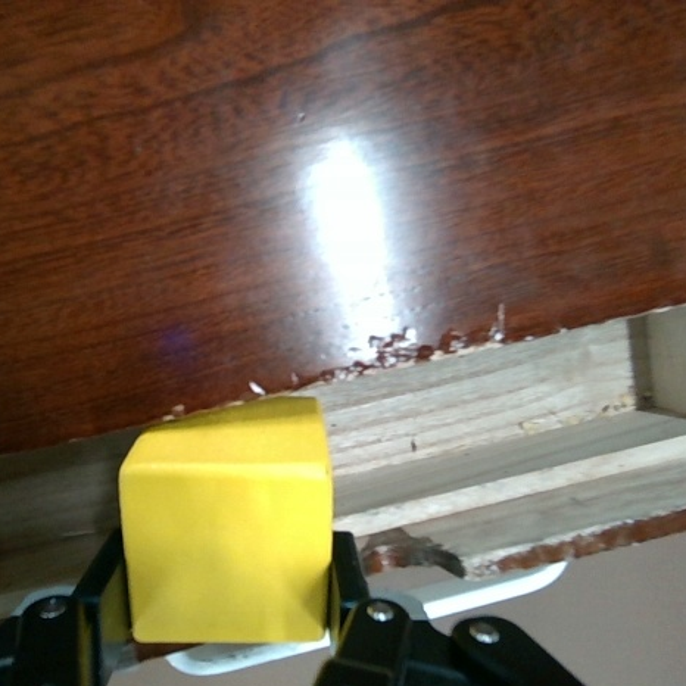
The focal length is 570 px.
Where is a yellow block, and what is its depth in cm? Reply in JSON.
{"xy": [225, 489], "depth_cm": 12.6}
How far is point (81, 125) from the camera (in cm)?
13.8
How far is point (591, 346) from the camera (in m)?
0.257
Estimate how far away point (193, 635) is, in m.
0.135
